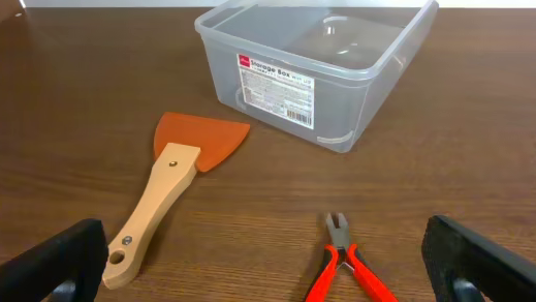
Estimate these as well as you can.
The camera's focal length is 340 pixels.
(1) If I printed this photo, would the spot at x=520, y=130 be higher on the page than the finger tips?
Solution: Yes
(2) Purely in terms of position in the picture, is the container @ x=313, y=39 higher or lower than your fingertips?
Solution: Higher
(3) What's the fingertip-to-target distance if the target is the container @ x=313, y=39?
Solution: Approx. 431mm
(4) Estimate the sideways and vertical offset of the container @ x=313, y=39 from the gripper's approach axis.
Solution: Right 68mm, then down 44mm
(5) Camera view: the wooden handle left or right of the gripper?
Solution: Left
